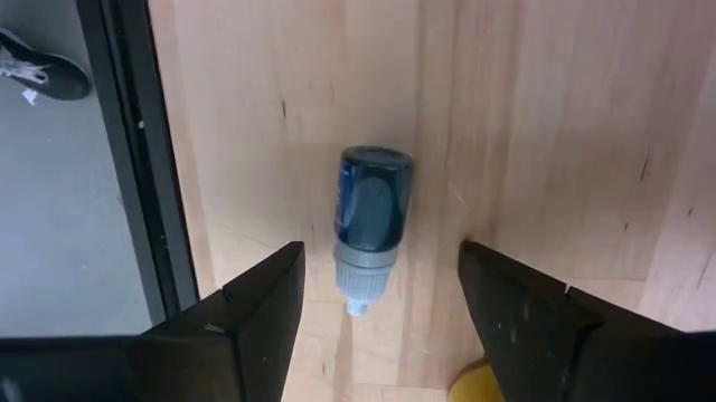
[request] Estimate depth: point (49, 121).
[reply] 4.1 in
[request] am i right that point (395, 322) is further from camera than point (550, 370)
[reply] yes
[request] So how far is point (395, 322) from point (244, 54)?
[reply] 3.5 in
